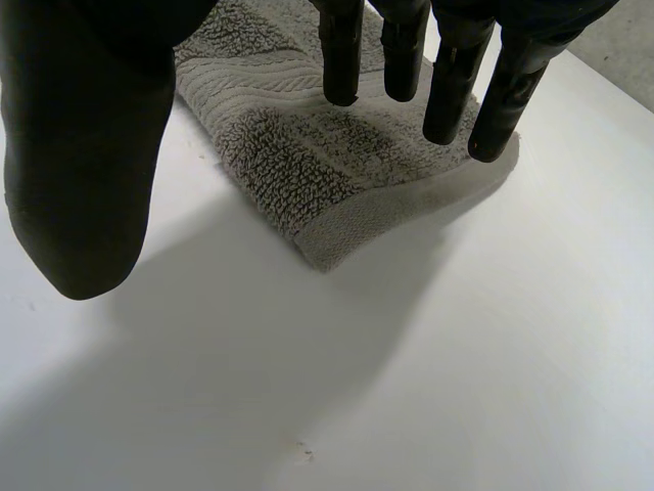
> Any idea how far the surface at x=561, y=79 is from the surface at x=632, y=136?
As the crow flies, the surface at x=561, y=79 to the surface at x=632, y=136 is 10.4 cm.
> The surface at x=604, y=69 from the surface at x=625, y=76, distance?
distance from the surface at x=604, y=69 to the surface at x=625, y=76 is roughly 2.8 cm
> What is the true 3D distance from the surface at x=626, y=78 to the surface at x=541, y=93?
The surface at x=626, y=78 and the surface at x=541, y=93 are 22.2 cm apart.
> Depth order question: does the surface at x=626, y=78 come after the surface at x=541, y=93 going away from the camera?
Yes.
> Along the viewing direction, how far away is the surface at x=561, y=79?
The distance from the camera to the surface at x=561, y=79 is 47.6 cm.
> Estimate how far from the lens the surface at x=604, y=69 is.
The surface at x=604, y=69 has a depth from the camera of 54.6 cm.
> Find the depth of the surface at x=632, y=136.
Looking through the camera, the surface at x=632, y=136 is about 43.1 cm away.
